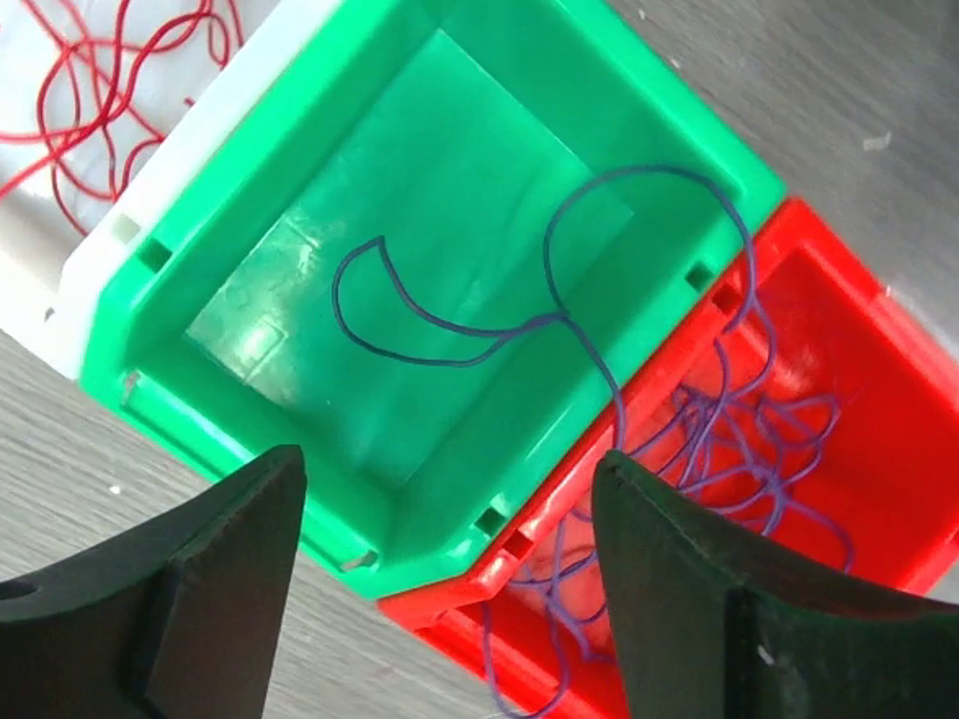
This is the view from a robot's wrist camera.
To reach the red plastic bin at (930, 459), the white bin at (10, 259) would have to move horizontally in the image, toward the right.
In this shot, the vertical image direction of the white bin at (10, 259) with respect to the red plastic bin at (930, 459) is up.
